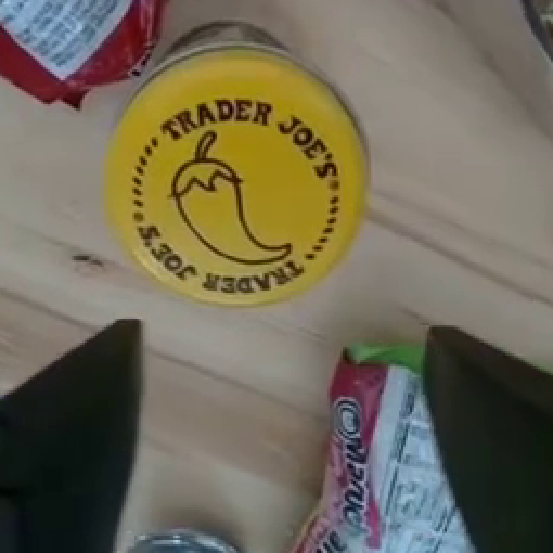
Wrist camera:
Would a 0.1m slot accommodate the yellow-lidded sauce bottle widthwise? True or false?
True
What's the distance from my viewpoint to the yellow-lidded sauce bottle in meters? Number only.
0.126
